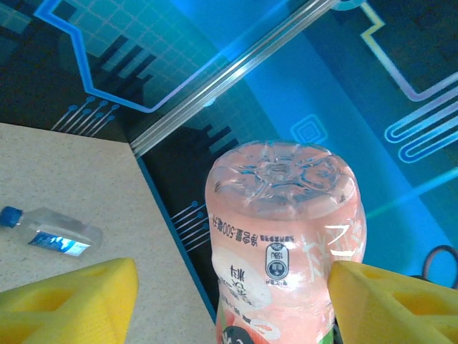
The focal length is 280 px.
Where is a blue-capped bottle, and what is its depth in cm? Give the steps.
Position in the image: (45, 228)
Endpoints: (45, 248), (54, 212)
Apparent size = sqrt((54 - 45)**2 + (248 - 212)**2) = 37 px
Physical size ~ 6.1 cm
Distance from the camera = focal length * physical size / apparent size = 280 * 6.1 / 37 = 46.2 cm
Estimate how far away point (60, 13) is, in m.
0.427
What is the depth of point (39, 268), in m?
0.463
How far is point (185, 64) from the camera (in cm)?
67.7
